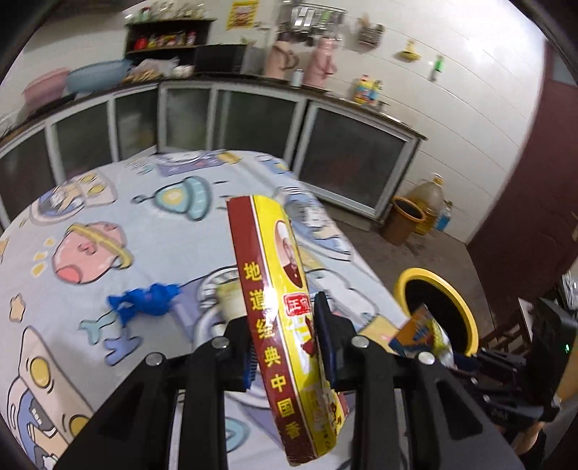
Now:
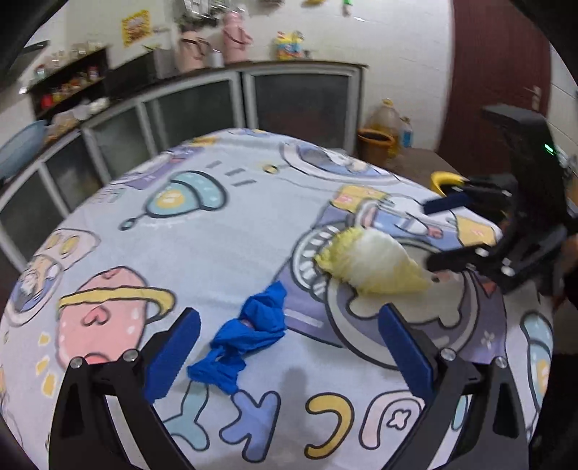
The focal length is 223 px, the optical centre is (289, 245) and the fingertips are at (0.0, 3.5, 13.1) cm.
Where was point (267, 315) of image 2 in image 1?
[155, 296]
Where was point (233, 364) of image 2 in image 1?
[131, 311]
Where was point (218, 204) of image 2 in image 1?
[197, 217]
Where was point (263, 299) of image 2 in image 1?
[162, 287]
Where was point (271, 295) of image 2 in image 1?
[168, 288]
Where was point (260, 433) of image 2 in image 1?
[120, 352]
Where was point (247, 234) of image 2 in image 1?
[195, 247]
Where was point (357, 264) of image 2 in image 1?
[231, 303]
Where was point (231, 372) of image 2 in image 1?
[126, 313]
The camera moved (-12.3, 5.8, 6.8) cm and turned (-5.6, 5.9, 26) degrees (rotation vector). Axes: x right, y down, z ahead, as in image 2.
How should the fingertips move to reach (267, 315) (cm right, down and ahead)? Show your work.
Match in image 1: (155, 296)
Lens distortion: too large to triangulate
Depth by eye: about 14.5 cm
Right of the camera: about -1.5 cm
Down from the camera: about 4.7 cm
From the fingertips = (right, down, depth) - fingertips = (-1.5, 4.7, 14.5) - (0.0, 3.5, 13.1) = (-1.5, 1.2, 1.4) cm
Would the fingertips close on that exact spot? maybe
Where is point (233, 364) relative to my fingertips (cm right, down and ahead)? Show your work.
Match in image 1: (131, 311)
Lens distortion: too large to triangulate
Depth by eye: about 13.5 cm
Right of the camera: about -3.8 cm
Down from the camera: about 8.2 cm
From the fingertips = (right, down, depth) - fingertips = (-3.8, 8.2, 13.5) - (0.0, 3.5, 13.1) = (-3.8, 4.7, 0.4) cm
Would the fingertips close on that exact spot? no
